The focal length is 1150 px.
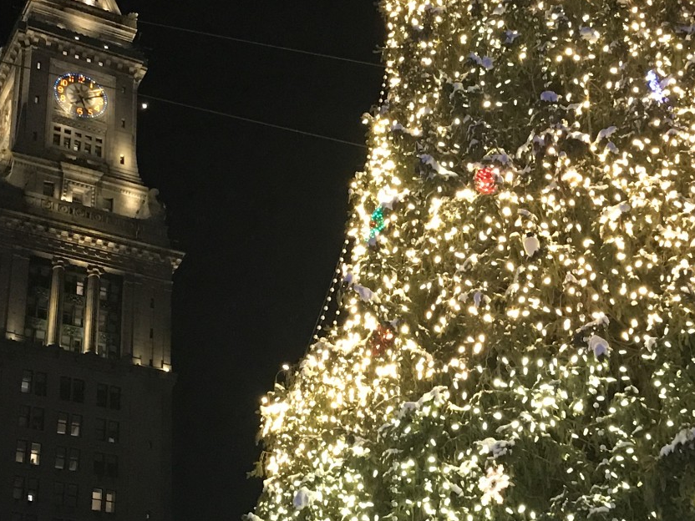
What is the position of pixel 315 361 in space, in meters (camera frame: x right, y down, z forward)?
(-0.32, 1.01, 11.53)

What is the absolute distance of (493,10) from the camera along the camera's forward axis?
11.6 metres

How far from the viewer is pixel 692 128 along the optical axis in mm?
10453

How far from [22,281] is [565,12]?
73.0 m

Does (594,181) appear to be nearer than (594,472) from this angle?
No

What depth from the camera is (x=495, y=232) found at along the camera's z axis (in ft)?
33.7

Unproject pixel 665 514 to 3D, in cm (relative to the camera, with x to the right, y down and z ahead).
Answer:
(223, 179, 797)

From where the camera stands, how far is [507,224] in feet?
33.6

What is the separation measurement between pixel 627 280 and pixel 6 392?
6837 centimetres

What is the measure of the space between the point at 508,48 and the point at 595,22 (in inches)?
35.5

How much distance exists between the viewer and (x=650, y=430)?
28.0 ft

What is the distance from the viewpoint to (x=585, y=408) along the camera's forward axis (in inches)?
355

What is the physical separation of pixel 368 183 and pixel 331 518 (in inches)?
137

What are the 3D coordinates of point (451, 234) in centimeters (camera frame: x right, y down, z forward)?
(95, -23, 1047)

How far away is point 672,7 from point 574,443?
5.12 metres

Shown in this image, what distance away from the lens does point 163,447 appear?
75.0 meters

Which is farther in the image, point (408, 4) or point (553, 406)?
point (408, 4)

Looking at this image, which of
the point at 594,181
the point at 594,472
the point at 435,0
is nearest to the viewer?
the point at 594,472

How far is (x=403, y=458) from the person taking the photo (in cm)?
955

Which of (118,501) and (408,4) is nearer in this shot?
(408,4)

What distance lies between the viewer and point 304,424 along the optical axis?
11.5 meters

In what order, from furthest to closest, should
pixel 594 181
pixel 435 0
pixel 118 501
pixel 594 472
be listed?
pixel 118 501 → pixel 435 0 → pixel 594 181 → pixel 594 472

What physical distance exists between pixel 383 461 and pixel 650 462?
2.42m
